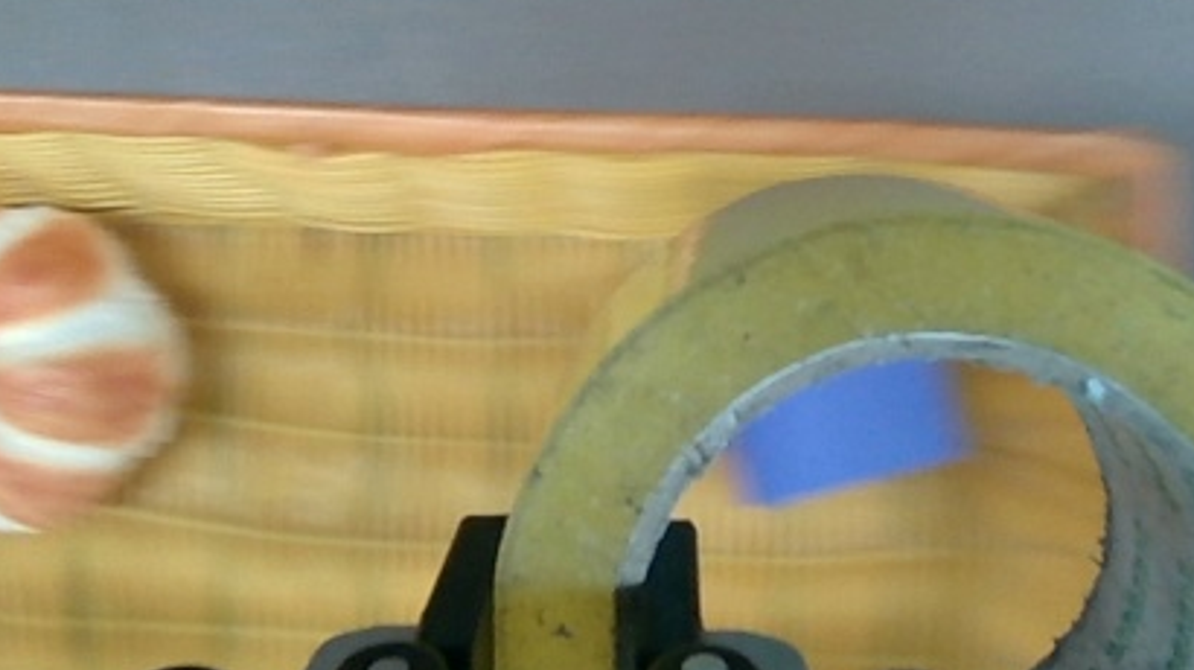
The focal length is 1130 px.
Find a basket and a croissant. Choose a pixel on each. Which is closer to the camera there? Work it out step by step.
Basket: pixel (391, 284), depth ~ 36.4 cm
Croissant: pixel (74, 342), depth ~ 31.8 cm
Comparison: 31.8 < 36.4
Answer: croissant
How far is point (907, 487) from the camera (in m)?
0.365
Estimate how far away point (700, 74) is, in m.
0.362
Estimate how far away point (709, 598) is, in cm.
36.8
